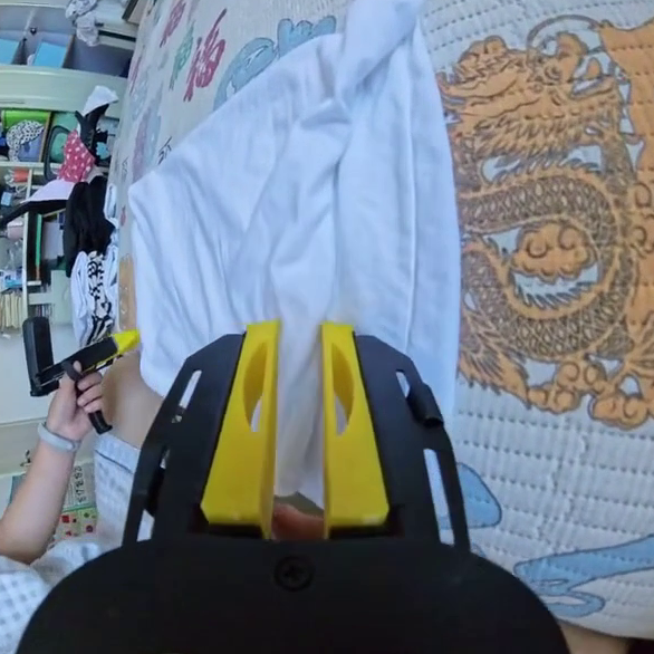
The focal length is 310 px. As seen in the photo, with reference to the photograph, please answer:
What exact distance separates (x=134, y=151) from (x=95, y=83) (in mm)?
2422

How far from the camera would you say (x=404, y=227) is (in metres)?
0.14

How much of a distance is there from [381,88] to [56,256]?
110.61 inches

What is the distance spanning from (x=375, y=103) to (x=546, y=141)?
3.65 inches

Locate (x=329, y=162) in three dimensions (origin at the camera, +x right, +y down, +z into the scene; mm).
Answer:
(3, -93, 164)

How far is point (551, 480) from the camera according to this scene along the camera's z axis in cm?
10.2

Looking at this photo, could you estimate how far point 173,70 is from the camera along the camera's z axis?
14.52 inches

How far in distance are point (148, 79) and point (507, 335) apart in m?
0.79

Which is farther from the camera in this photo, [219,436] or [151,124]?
[151,124]

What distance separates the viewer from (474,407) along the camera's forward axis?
0.416 ft

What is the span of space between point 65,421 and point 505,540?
0.55m

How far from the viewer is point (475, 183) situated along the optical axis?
0.393 feet

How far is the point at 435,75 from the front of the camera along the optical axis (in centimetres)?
12.3

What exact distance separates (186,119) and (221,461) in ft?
1.36

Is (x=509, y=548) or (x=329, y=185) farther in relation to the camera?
(x=329, y=185)

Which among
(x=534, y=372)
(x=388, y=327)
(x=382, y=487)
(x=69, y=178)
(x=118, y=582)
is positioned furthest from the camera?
(x=69, y=178)

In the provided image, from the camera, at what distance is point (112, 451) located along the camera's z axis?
420mm

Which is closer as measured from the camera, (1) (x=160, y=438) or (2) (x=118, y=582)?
(2) (x=118, y=582)

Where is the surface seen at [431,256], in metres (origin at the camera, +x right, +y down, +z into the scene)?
(0.048, -0.032, 0.138)

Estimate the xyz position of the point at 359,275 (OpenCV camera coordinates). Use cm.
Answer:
(1.7, -2.7, 16.1)

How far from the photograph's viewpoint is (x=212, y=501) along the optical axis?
0.190 ft

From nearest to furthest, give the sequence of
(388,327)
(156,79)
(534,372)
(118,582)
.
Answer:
(118,582) → (534,372) → (388,327) → (156,79)

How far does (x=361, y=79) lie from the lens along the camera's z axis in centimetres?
14.6
